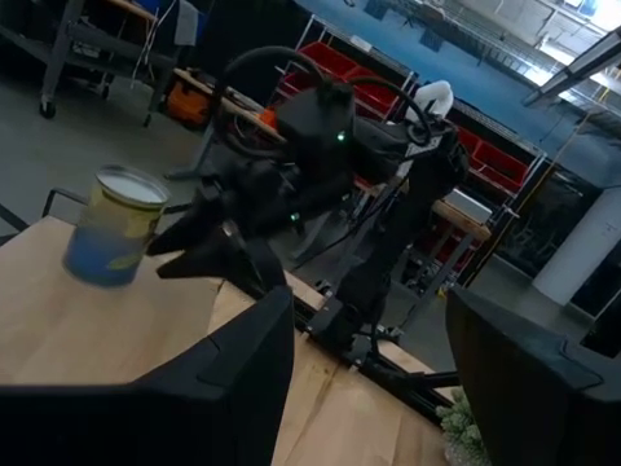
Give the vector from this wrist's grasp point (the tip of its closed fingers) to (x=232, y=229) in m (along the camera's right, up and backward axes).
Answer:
(-0.091, 0.023, -0.292)

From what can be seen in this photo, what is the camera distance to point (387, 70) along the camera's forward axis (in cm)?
478.8

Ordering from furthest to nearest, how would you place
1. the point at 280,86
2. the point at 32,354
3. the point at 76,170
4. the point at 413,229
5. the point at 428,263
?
the point at 280,86 > the point at 428,263 > the point at 76,170 > the point at 413,229 > the point at 32,354

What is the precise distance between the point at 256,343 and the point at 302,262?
330.7 cm

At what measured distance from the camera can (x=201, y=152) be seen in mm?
3924

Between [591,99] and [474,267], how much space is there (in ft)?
7.79

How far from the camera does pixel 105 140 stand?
143.02 inches

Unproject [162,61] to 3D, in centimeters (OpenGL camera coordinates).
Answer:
(-136.5, 158.7, -397.4)

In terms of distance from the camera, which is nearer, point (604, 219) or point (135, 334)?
point (135, 334)

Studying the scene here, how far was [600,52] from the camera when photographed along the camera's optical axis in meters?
3.15

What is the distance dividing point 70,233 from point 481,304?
0.47 metres

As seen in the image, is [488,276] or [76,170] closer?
[76,170]

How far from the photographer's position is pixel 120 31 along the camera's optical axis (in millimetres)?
3757

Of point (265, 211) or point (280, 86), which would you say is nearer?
point (265, 211)

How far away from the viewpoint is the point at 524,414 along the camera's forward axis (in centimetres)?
6.9

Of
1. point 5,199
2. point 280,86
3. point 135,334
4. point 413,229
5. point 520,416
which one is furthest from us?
point 280,86

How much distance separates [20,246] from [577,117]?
19.689 feet

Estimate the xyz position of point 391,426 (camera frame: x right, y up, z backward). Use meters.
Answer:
(0.136, -0.324, -0.687)

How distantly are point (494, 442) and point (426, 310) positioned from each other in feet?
13.19

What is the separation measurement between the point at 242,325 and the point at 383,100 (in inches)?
181.71

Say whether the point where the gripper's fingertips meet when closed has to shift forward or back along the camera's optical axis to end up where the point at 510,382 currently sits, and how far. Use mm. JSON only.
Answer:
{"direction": "back", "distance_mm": 35}

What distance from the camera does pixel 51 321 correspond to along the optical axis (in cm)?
34.1

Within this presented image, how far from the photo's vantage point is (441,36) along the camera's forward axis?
16.464 ft

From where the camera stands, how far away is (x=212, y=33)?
436.4 cm

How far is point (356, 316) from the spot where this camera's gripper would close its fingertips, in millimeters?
693

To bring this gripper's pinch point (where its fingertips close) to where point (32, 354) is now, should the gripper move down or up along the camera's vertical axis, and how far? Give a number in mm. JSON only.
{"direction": "down", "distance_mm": 66}

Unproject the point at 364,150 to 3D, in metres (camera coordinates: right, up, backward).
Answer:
(0.054, 0.082, -0.416)
